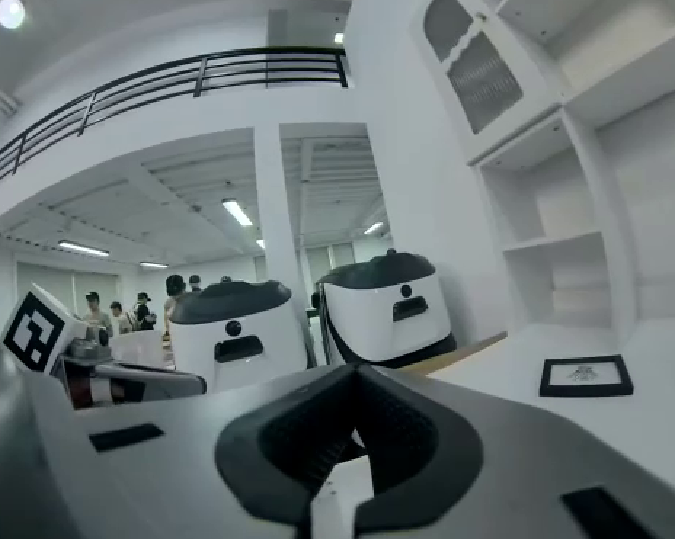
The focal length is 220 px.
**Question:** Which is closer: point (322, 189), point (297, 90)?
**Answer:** In the depth comparison of point (322, 189) and point (297, 90), the closer one is point (297, 90).

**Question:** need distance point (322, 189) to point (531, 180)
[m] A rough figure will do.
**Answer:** Straight-line distance, point (322, 189) to point (531, 180): 3.4 metres.

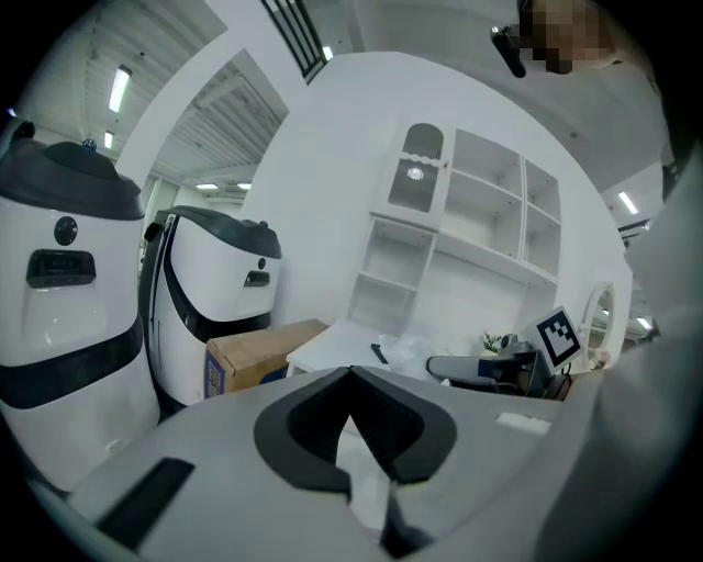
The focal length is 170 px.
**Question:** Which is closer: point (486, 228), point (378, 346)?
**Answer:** In the depth comparison of point (486, 228) and point (378, 346), the closer one is point (378, 346).

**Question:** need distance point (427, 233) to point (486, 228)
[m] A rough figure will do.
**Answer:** Straight-line distance, point (427, 233) to point (486, 228): 0.5 metres.

